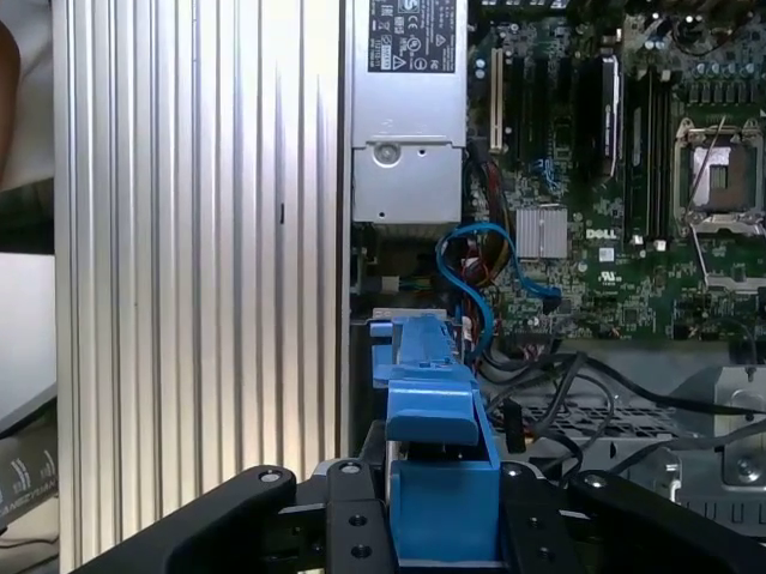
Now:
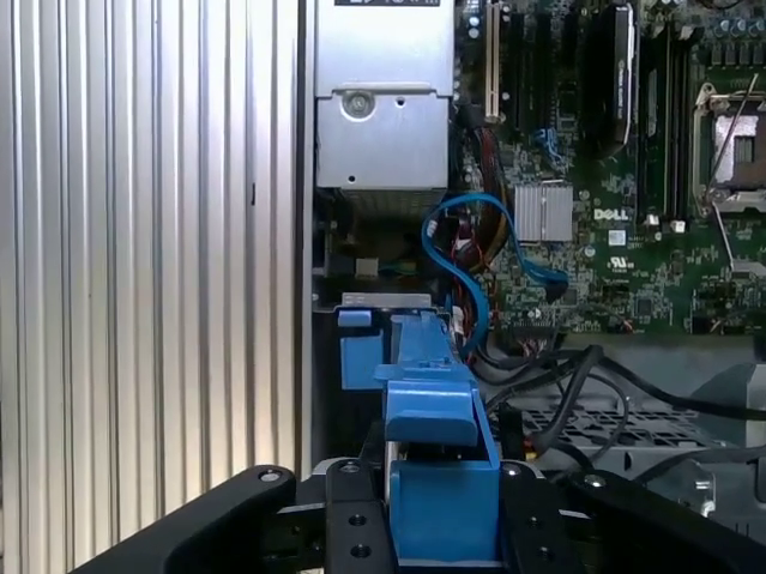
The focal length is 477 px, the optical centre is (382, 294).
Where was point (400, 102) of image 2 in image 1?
[422, 152]
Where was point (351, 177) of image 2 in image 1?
[381, 213]
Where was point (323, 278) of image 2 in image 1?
[356, 295]
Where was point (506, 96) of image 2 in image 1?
[508, 130]
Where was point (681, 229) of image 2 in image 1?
[662, 248]
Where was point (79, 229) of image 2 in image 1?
[127, 245]
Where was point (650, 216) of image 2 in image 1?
[635, 236]
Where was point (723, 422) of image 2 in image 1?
[696, 416]
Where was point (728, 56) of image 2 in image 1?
[704, 95]
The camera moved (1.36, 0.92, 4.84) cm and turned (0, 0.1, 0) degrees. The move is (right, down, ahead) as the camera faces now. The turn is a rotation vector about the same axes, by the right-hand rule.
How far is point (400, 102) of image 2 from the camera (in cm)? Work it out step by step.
Same point in image 1: (422, 152)
Lens distortion: small
Without the rotation = (422, 152) rotated by (0, -0.1, 0) degrees = (421, 152)
Parallax in y = 152 - 102 = 50 px
Pixels from centre = 152 - 294 = -142 px
Depth = (focal length × move down - pixels from centre × move ahead) / parallax = (477 × 0.92 - (-142) × 4.84) / 50 = (438.84 - (-687.28)) / 50 = 1126.12 / 50 = 22.5 cm
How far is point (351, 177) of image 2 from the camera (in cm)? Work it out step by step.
Same point in image 1: (381, 213)
Lens distortion: small
Without the rotation = (381, 213) rotated by (0, -0.1, 0) degrees = (380, 213)
Parallax in y = 213 - 177 = 36 px
Pixels from centre = 213 - 294 = -81 px
Depth = (focal length × move down - pixels from centre × move ahead) / parallax = (477 × 0.92 - (-81) × 4.84) / 36 = (438.84 - (-392.04)) / 36 = 830.88 / 36 = 23.1 cm
